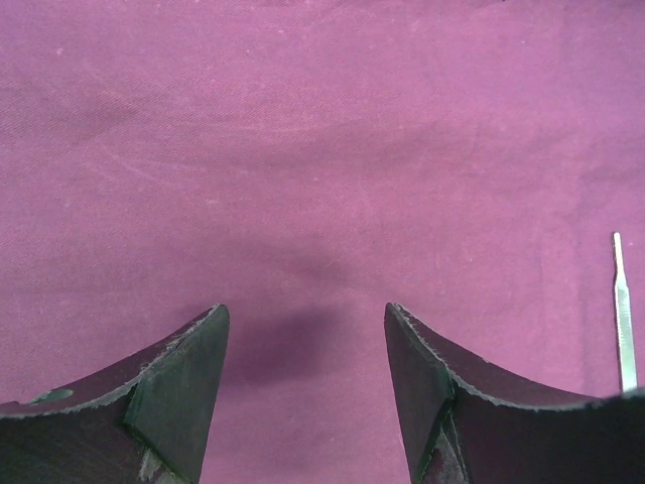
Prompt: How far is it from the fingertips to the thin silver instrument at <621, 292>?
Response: 190 mm

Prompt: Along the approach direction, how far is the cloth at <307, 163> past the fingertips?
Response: 62 mm

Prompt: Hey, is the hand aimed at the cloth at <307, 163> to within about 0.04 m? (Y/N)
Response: Y

